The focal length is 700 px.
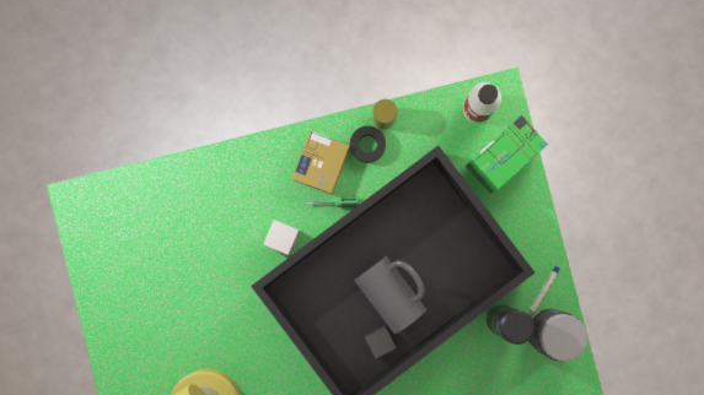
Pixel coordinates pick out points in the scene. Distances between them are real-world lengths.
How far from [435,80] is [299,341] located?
126.4cm

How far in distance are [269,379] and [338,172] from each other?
1.226 feet

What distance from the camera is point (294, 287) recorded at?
119.2cm

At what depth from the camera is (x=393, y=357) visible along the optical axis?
3.863 feet

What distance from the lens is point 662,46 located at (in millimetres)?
2167

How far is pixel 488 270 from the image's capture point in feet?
3.893

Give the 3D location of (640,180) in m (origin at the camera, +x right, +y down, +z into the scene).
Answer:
(0.890, -0.050, 2.132)

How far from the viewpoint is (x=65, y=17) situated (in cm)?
222.0

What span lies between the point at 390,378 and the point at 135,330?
445mm

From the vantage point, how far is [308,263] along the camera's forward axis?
1.195m

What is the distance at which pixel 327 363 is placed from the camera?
1.179 m

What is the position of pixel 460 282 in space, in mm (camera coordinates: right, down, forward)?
(186, 147, 1186)

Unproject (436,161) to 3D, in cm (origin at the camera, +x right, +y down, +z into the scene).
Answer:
(14.1, -5.9, 116.4)

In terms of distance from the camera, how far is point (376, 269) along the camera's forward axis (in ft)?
3.691

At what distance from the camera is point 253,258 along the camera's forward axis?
1.201 meters
